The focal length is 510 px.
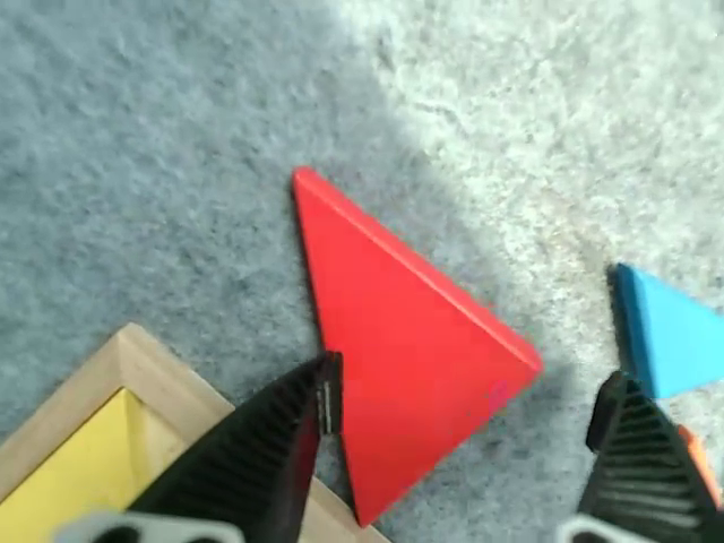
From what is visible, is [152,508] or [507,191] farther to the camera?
[507,191]

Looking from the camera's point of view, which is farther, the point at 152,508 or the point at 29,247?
the point at 29,247

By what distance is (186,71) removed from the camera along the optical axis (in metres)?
0.108

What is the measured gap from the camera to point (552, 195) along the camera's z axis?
0.119 meters

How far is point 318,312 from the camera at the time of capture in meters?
0.119

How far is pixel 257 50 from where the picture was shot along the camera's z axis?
10.8 centimetres

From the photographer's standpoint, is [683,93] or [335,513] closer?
[683,93]

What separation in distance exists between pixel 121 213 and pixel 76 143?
17 mm

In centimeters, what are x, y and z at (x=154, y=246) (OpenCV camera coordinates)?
(-5.2, -0.6, 11.9)

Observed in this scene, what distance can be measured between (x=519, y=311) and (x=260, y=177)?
70 millimetres

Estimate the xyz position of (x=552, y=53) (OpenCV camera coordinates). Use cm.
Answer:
(3.8, -4.7, 11.0)

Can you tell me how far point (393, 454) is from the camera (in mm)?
126

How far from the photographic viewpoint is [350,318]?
0.115 metres

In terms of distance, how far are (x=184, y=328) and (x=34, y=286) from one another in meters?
0.036

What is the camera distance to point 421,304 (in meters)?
0.111

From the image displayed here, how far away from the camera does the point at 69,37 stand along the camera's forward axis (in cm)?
10.5

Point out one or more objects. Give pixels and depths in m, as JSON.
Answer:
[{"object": "red triangle", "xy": [386, 327], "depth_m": 0.114}]

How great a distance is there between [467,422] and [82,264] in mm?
98
